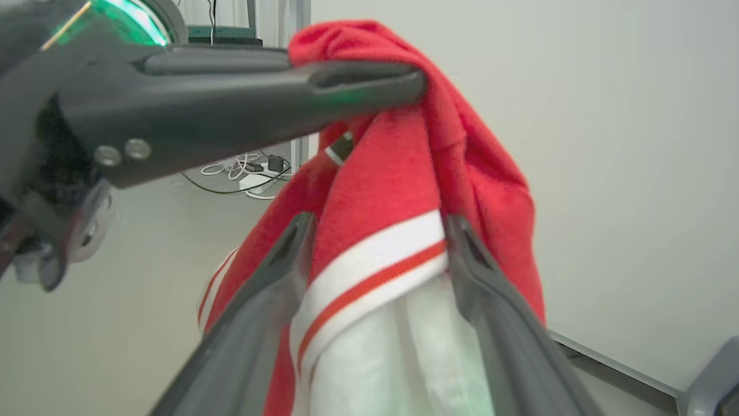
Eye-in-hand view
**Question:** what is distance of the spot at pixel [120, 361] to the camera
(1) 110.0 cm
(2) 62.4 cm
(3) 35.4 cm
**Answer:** (2) 62.4 cm

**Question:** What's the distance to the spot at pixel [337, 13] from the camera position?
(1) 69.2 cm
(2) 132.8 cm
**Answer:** (1) 69.2 cm

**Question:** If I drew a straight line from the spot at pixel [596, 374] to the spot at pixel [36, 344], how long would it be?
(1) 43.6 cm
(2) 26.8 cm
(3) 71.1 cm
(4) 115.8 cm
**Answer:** (4) 115.8 cm

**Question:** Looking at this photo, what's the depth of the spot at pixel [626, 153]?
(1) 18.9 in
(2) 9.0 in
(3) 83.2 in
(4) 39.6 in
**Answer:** (1) 18.9 in

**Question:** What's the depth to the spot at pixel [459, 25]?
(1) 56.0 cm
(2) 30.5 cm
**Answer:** (1) 56.0 cm

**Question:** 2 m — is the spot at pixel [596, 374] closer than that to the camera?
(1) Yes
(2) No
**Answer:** (1) Yes

